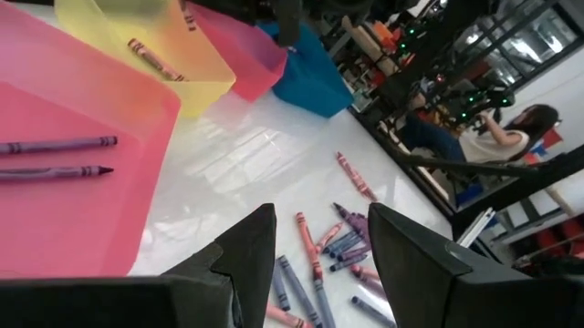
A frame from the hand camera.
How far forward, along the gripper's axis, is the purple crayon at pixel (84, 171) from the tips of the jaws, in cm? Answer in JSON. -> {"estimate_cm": 12.6}
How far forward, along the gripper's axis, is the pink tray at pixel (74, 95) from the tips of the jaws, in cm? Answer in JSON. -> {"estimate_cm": 17.5}
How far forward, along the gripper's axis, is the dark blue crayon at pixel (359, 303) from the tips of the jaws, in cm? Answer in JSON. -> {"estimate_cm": 19.0}
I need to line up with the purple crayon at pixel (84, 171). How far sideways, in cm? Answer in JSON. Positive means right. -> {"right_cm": -18.2}
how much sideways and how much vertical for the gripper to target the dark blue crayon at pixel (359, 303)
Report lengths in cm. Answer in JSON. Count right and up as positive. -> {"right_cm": 7.1, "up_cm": -23.1}
